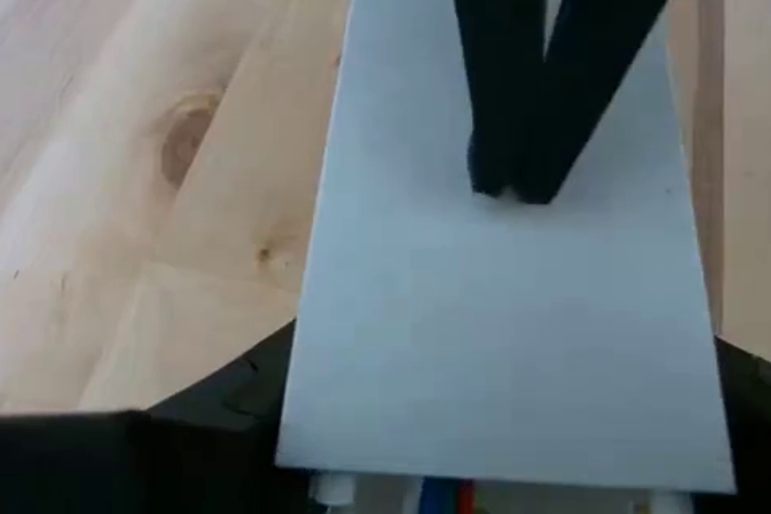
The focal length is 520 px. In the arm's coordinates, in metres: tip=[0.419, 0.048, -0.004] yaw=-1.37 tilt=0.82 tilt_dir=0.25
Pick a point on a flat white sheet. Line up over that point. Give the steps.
Flat white sheet: pixel (506, 322)
Spot straight below the gripper: (486, 321)
Error right in the image ≈ 0.001 m
Error up in the image ≈ -0.012 m
Image right, in the arm's axes = (cos(yaw), sin(yaw)) = (cos(-1.37), sin(-1.37)) = (0.199, -0.980)
Image up, in the arm's axes = (-sin(yaw), cos(yaw)) = (0.980, 0.199)
Move = error right × image right + error up × image up = 0.001 × (0.199, -0.980) + (-0.012) × (0.980, 0.199) = (-0.012, -0.003) m
Target = tip + move = (0.419, 0.048) + (-0.012, -0.003) = (0.407, 0.045) m
Length of the move = √((-0.012)² + (-0.003)²) = 0.012 m
Already lined up (within 0.02 m)? 0.012 < 0.02, so yes
